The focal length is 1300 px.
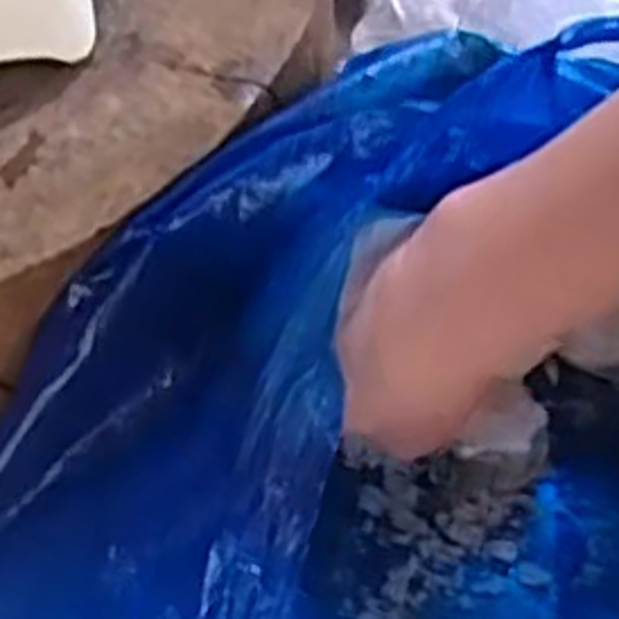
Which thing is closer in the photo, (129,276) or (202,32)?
(129,276)

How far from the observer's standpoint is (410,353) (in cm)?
41.2

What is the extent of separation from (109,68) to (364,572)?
8.35 inches

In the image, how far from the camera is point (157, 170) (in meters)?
0.457

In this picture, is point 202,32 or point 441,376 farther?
point 202,32

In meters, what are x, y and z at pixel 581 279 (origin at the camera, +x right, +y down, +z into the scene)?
(0.080, -0.009, 0.379)

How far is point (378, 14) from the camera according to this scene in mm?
614

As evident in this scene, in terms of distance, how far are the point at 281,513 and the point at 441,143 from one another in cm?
12.9

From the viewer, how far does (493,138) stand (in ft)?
1.418

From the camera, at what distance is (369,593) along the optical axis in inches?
18.62

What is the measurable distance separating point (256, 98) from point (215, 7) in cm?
5.5

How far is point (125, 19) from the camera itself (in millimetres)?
513

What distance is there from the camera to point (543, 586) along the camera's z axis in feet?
1.546

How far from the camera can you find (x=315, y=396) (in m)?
0.410

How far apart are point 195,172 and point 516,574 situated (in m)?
0.187

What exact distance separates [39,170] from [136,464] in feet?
0.359

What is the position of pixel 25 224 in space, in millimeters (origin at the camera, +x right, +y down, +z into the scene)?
(-97, -29, 449)

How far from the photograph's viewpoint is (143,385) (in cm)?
46.0

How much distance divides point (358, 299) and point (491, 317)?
0.049m

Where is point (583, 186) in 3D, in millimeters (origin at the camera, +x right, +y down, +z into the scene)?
(76, -34, 359)
